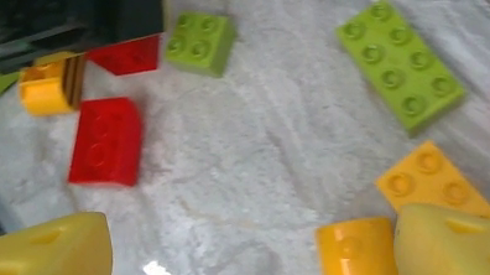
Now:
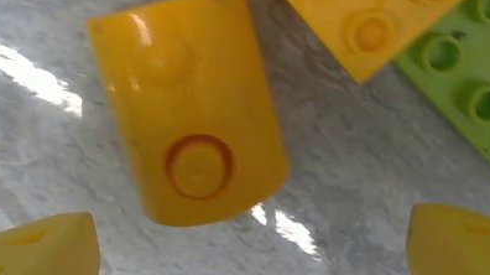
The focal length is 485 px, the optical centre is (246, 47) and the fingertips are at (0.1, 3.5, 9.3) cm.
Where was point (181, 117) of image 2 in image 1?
out of view
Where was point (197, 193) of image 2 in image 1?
out of view
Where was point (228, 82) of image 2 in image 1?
[378, 263]
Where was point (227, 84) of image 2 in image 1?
[377, 264]
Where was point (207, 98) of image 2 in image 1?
[368, 269]
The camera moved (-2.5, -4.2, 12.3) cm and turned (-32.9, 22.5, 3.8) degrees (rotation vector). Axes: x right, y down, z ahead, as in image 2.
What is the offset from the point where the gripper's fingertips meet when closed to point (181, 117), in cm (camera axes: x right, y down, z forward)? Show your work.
Same point in image 1: out of view, so can't triangulate
Estimated depth ≈ 8.9 cm
Right of the camera = (x - centre x) · depth / focal length = (181 - 246) · 8.9 / 485 = -1.2 cm
Down from the camera = (y - centre y) · depth / focal length = (117 - 47) · 8.9 / 485 = 1.3 cm
From the fingertips = (right, down, depth) - fingertips = (-1.2, 1.3, 8.9) - (0.1, 3.5, 9.3) = (-1.3, -2.2, -0.4) cm
Between the fingers? no
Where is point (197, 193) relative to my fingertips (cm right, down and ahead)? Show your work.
Same point in image 1: out of view, so can't triangulate
Estimated depth ≈ 9.1 cm
Right of the camera = (x - centre x) · depth / focal length = (197 - 246) · 9.1 / 485 = -0.9 cm
Down from the camera = (y - centre y) · depth / focal length = (193 - 47) · 9.1 / 485 = 2.7 cm
From the fingertips = (right, down, depth) - fingertips = (-0.9, 2.7, 9.1) - (0.1, 3.5, 9.3) = (-1.0, -0.8, -0.2) cm
Between the fingers? yes
